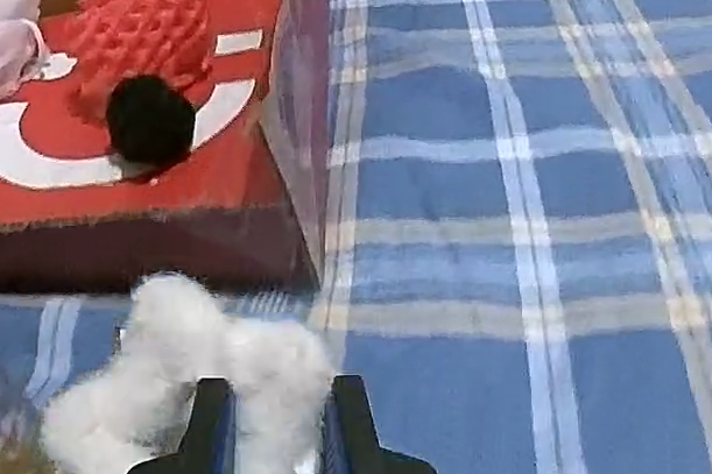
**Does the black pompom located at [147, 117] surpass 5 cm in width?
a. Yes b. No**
b

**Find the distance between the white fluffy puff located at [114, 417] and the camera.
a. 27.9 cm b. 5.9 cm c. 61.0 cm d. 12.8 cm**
d

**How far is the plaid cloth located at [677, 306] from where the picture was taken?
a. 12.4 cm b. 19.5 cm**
b

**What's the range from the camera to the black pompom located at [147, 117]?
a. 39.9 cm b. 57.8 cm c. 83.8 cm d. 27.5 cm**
d

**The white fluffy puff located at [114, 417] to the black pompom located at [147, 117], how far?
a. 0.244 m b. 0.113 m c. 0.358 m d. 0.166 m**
d

